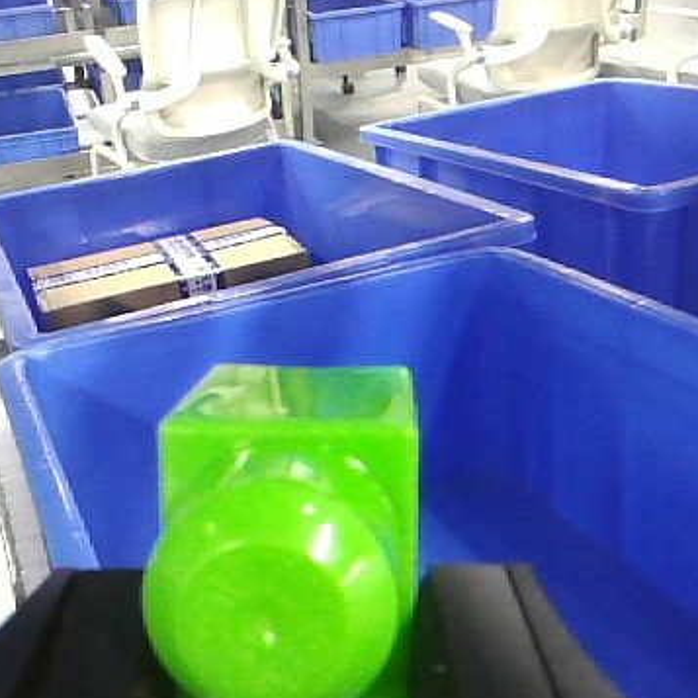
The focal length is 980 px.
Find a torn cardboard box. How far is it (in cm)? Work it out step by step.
Location: (94, 286)
Opposite edges: (37, 300), (292, 237)
Size in pixels = √((292 − 37)² + (300 − 237)²) = 263 px
Actual size ≈ 25.6 cm
Distance from the camera = focal length × actual size ÷ size in pixels = 980 × 25.6 ÷ 263 = 95.4 cm
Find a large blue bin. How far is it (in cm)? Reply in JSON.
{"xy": [616, 163], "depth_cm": 117.4}
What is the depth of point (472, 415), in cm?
65.4
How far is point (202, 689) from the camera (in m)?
0.094
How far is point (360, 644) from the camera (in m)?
0.094
